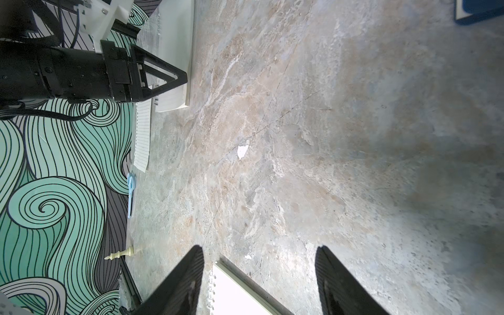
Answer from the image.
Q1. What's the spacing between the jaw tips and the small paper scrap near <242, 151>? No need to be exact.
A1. about 13 centimetres

